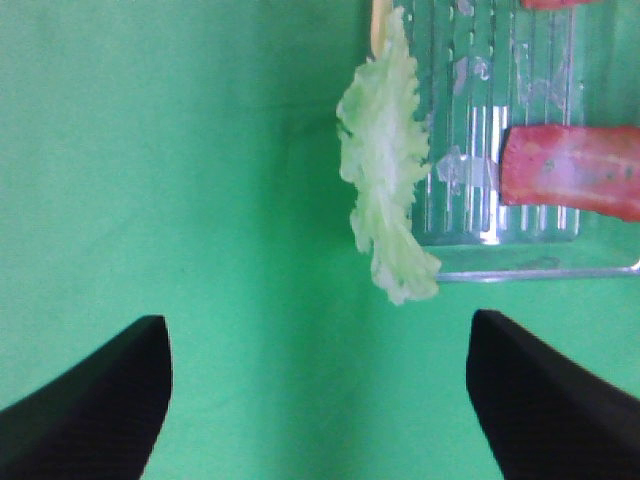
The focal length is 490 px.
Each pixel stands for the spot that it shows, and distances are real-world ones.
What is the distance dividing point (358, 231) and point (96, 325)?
16.1cm

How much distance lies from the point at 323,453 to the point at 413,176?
0.529 ft

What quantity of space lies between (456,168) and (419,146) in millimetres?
24

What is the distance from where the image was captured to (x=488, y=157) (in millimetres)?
267

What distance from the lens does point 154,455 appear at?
26.5cm

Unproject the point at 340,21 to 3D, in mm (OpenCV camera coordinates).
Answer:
(11, -99, 251)

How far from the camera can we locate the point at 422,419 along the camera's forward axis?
0.28 m

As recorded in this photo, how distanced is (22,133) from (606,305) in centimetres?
32.5

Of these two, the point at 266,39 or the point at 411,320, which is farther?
the point at 411,320

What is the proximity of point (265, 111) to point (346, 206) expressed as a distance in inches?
2.55

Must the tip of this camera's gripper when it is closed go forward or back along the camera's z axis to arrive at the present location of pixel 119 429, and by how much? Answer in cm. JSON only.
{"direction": "back", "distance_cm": 2.9}

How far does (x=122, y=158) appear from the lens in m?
0.24

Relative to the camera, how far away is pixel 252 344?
26.4 cm

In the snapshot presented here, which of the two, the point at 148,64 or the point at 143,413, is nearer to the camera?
the point at 143,413

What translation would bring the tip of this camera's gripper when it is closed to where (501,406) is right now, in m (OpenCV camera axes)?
(0.038, 0.007, -0.017)

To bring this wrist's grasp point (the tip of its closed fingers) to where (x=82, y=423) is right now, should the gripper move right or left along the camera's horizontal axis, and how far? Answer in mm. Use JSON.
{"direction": "left", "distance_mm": 37}

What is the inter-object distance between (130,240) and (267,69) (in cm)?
11.0

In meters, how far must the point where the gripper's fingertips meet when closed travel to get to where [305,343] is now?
0.15

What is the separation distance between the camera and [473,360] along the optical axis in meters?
0.12

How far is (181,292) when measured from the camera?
0.841ft

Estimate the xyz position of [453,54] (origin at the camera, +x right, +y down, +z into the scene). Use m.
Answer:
(0.071, -0.086, 0.260)

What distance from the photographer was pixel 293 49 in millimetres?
249

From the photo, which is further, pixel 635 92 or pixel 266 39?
pixel 635 92

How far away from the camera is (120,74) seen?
24.0cm

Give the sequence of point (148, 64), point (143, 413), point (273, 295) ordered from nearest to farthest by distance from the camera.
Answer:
1. point (143, 413)
2. point (148, 64)
3. point (273, 295)

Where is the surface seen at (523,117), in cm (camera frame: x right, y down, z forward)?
(11.1, -5.4, 26.7)

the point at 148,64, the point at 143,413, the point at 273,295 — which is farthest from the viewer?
the point at 273,295
